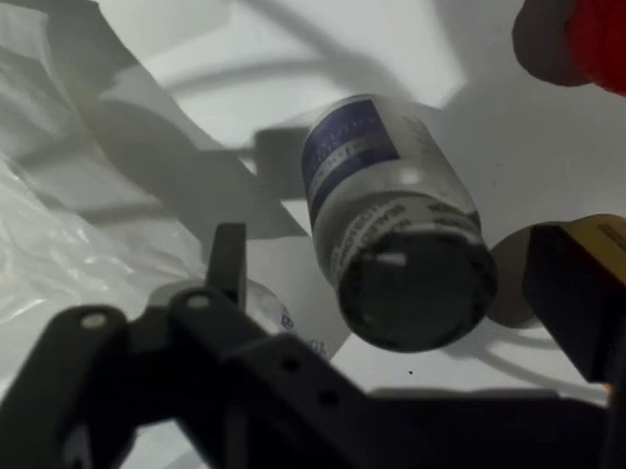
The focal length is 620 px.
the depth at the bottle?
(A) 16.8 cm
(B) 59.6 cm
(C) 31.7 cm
(A) 16.8 cm
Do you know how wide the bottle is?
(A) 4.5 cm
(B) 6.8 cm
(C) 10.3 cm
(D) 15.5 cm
(A) 4.5 cm
